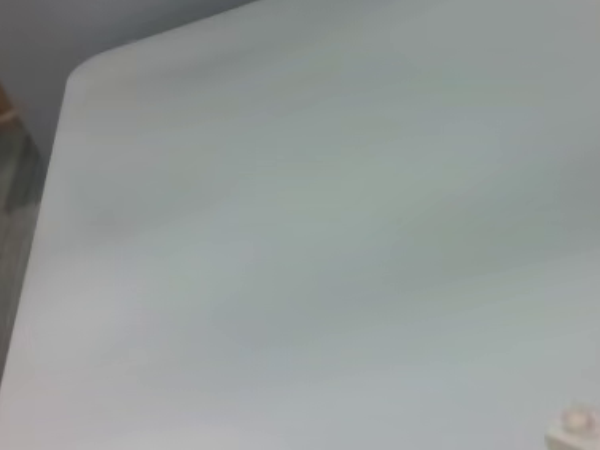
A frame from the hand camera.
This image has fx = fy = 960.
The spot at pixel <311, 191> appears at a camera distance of 0.477 meters.
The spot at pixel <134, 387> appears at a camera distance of 0.405 meters.
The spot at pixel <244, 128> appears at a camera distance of 0.547 meters.
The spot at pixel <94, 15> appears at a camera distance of 0.707 meters.
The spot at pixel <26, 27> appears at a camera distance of 0.710 meters.
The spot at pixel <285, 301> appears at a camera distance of 0.418 meters.
